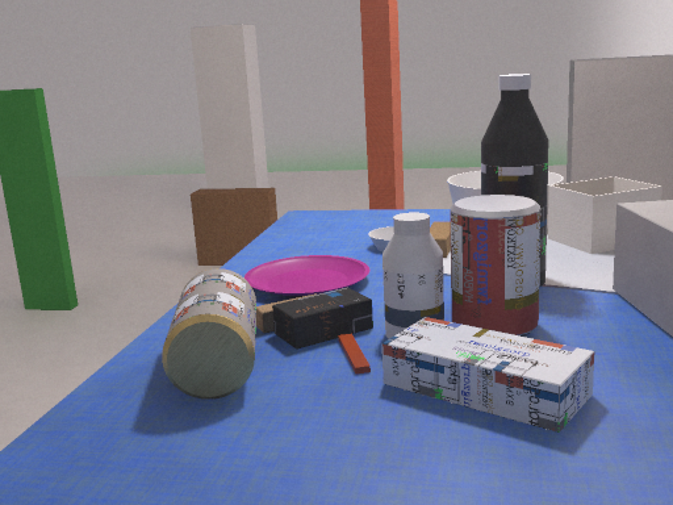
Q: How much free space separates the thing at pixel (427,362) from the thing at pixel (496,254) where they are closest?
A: Roughly 5 cm.
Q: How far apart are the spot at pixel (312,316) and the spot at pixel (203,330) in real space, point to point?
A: Roughly 12 cm.
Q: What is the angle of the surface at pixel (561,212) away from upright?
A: Roughly 0°.
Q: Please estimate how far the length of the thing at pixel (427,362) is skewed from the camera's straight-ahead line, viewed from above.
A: Roughly 51°.
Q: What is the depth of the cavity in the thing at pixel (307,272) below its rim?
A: Roughly 1 cm.
